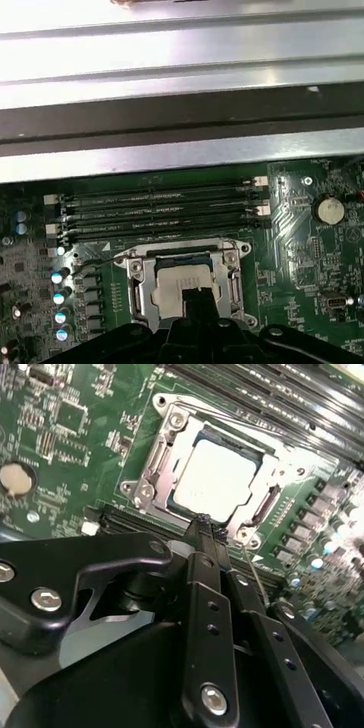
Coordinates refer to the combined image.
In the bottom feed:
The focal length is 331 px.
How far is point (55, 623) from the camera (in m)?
0.07
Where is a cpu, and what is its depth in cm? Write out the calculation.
Pixel: (217, 480)
Endpoints: (186, 468), (248, 498)
Size in pixels = √((248 − 186)² + (498 − 468)²) = 69 px
True size ≈ 4.3 cm
Distance = focal length × true size ÷ size in pixels = 331 × 4.3 ÷ 69 = 20.6 cm
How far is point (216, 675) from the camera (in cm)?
6.8
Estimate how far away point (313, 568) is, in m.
0.23
